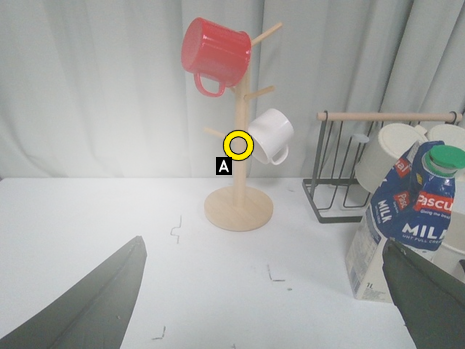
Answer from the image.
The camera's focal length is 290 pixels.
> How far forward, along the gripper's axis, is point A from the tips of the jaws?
~34.7 cm.
